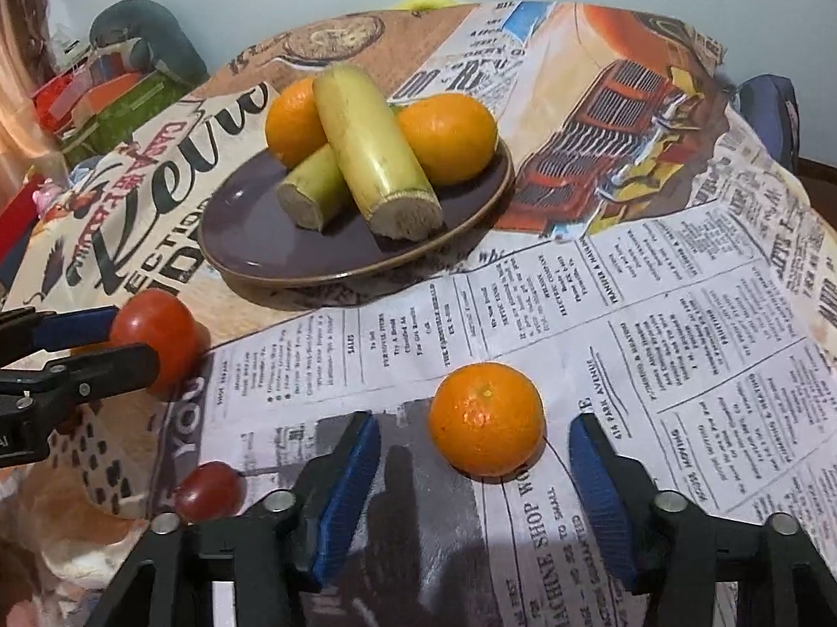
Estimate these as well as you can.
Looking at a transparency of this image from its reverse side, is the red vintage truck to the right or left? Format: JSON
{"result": "left"}
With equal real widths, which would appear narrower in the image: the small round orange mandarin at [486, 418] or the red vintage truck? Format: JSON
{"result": "the red vintage truck"}
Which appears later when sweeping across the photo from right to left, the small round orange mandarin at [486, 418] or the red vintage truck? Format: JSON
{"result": "the small round orange mandarin"}
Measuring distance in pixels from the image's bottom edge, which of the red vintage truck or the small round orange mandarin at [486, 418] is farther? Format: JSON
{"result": "the red vintage truck"}
